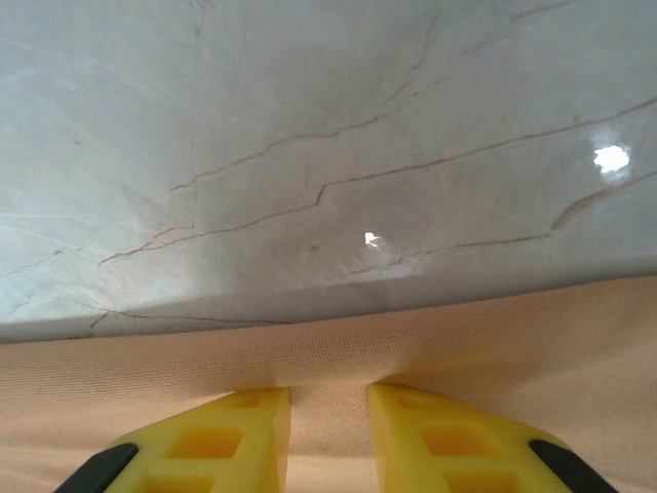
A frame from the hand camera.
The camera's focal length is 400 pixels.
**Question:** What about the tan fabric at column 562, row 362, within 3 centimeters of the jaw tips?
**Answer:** no

